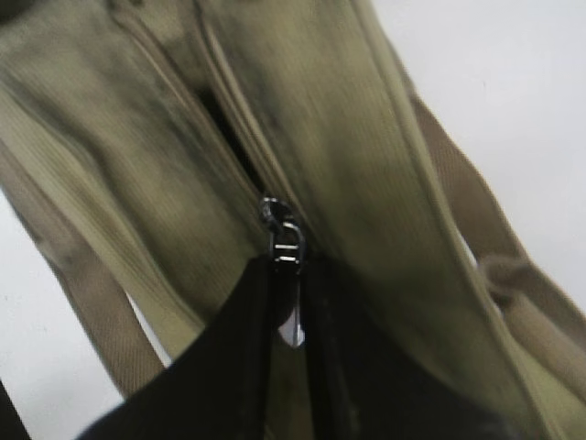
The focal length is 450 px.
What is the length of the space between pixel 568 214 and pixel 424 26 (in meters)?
0.168

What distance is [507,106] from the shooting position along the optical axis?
0.322 meters

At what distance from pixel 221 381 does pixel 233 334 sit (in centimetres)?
1.5

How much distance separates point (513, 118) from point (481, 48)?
56mm

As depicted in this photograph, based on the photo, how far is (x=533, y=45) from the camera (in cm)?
32.9

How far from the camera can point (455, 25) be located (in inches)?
12.83

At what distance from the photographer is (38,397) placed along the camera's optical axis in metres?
0.272

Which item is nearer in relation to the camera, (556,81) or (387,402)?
(387,402)

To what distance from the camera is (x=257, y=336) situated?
84mm

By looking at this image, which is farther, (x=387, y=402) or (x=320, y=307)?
(x=320, y=307)

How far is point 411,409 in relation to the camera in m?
0.060

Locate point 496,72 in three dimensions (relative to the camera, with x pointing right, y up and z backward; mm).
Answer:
(144, 93, -324)

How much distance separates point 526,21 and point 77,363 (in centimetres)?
38.3

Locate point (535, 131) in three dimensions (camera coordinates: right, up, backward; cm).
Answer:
(17.2, 5.1, -32.4)

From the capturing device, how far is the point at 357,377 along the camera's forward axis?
0.069m

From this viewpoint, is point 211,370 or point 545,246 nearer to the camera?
point 211,370

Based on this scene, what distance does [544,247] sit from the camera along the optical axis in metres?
0.314

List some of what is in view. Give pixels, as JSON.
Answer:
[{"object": "zipper", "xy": [240, 152]}]
